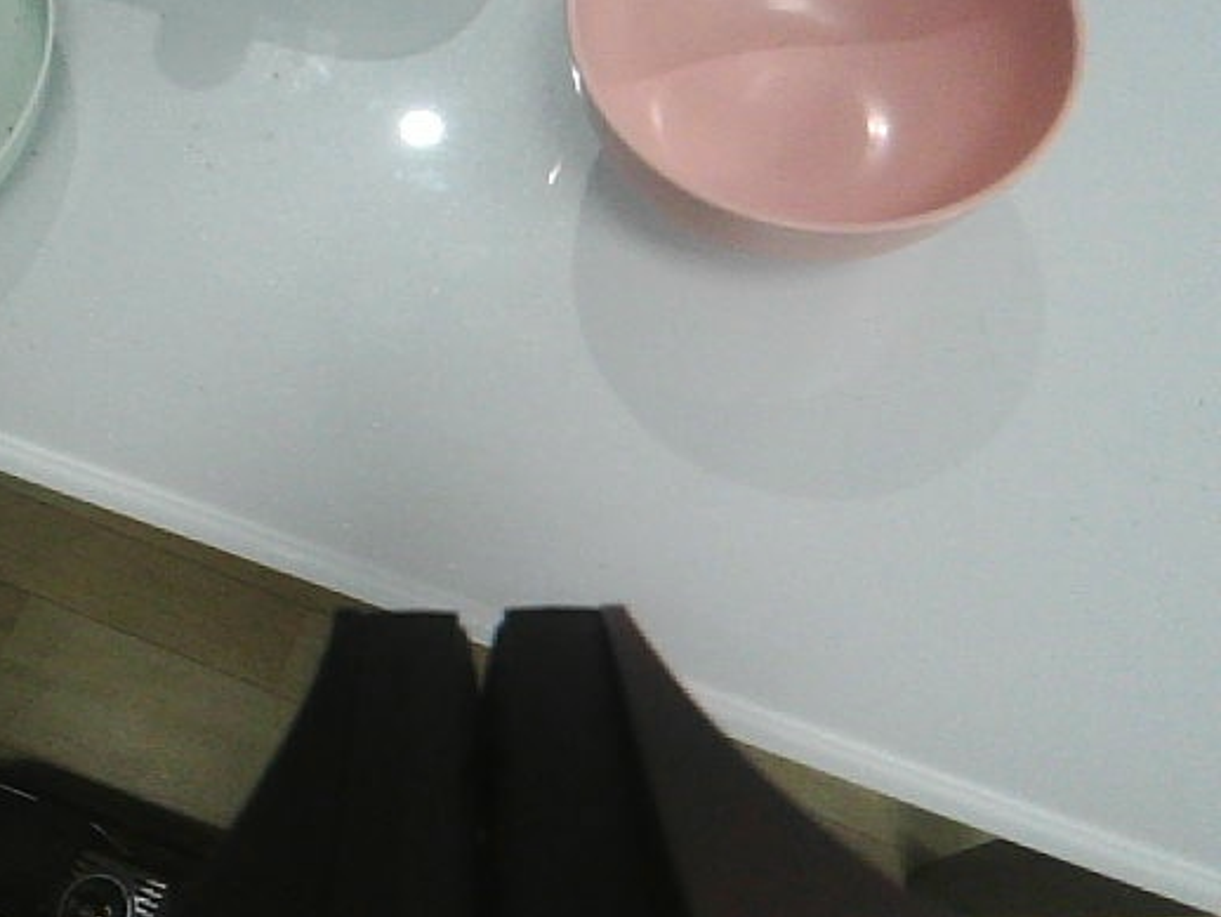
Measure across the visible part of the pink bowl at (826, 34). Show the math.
Physical size ~ 13.0 cm
Opposite edges: (571, 38), (1078, 38)
Size in the image = 1078 - 571 = 507 px
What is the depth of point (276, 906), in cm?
7.2
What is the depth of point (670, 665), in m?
0.304
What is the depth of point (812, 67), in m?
0.351
